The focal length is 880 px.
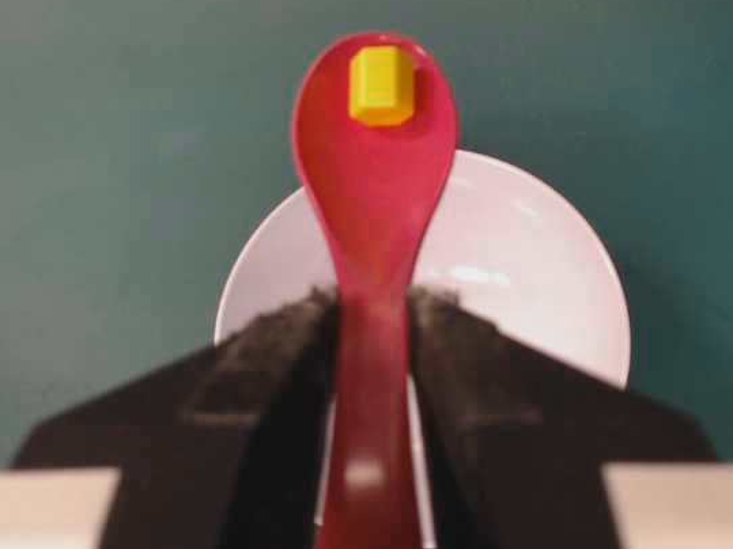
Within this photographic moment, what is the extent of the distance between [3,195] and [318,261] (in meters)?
0.19

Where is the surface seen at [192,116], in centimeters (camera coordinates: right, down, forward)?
(-8.9, -8.1, 45.4)

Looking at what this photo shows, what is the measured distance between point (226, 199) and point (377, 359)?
28.5cm

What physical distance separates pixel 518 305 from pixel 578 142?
0.09m

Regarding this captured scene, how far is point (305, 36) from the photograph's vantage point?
0.46 meters

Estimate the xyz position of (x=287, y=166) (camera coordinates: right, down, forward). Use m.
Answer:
(-0.039, -0.053, 0.433)

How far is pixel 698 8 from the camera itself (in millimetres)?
435

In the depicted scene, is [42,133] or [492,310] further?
[42,133]

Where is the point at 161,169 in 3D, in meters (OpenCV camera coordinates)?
(-0.103, -0.053, 0.444)

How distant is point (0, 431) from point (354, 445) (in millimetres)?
299

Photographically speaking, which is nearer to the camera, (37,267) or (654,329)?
(654,329)

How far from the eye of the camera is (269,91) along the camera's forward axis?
0.45 metres

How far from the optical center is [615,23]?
0.44 meters

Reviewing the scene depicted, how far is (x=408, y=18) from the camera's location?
0.46 m

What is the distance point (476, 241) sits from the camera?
384 mm

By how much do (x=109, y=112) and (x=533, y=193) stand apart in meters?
0.24

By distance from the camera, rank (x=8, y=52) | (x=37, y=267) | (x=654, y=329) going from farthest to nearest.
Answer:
(x=8, y=52) → (x=37, y=267) → (x=654, y=329)

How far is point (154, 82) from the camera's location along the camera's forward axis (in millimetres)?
466

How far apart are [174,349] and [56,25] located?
0.694ft

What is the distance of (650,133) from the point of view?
41.1 centimetres

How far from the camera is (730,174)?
0.40 metres

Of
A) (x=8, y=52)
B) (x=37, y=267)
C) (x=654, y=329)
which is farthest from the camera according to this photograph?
(x=8, y=52)

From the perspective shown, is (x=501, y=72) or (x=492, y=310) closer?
(x=492, y=310)
